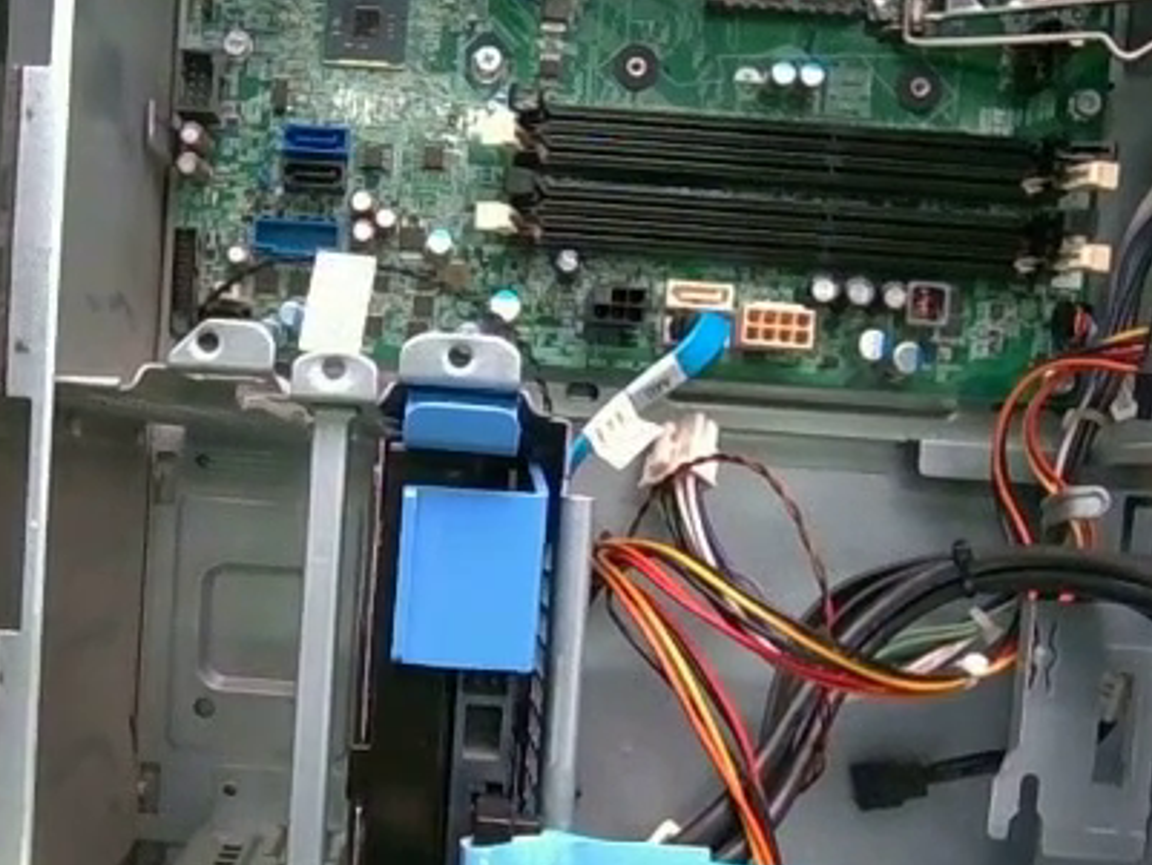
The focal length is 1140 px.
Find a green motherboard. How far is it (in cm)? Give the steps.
Pixel: (383, 1)
Opposite edges: (183, 76), (1101, 125)
Size in the image = sqrt((1101 - 183)**2 + (125 - 76)**2) = 919 px
Physical size ~ 24.2 cm
Distance from the camera = focal length * physical size / size in the image = 1140 * 24.2 / 919 = 30.0 cm
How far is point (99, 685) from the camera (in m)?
0.272
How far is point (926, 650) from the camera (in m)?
0.288
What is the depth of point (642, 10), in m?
0.298
